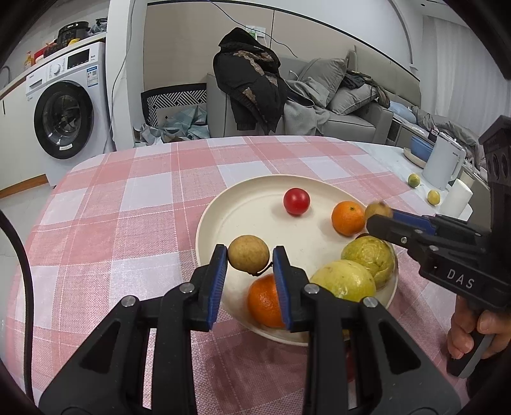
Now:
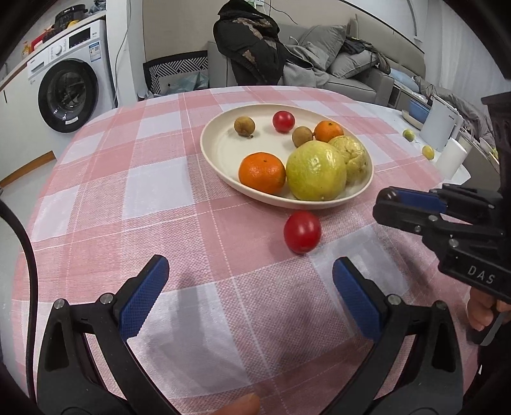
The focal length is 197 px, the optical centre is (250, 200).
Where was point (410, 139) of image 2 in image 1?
[416, 184]
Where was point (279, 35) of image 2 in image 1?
[280, 70]
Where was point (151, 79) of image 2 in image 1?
[148, 110]
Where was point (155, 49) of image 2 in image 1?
[154, 78]
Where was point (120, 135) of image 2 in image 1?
[103, 200]
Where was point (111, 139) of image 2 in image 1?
[92, 204]
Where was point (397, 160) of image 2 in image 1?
hidden
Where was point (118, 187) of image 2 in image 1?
[100, 285]
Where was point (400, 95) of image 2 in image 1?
[401, 131]
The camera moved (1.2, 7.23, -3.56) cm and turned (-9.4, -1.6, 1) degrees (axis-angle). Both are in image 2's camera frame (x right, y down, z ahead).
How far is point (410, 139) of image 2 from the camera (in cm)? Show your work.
Same point in image 1: (416, 184)
Lens distortion: too large to triangulate
Depth ≈ 50.1 cm
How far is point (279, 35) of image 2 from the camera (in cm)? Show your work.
Same point in image 1: (280, 70)
Lens distortion: too large to triangulate
Depth ≈ 120.2 cm
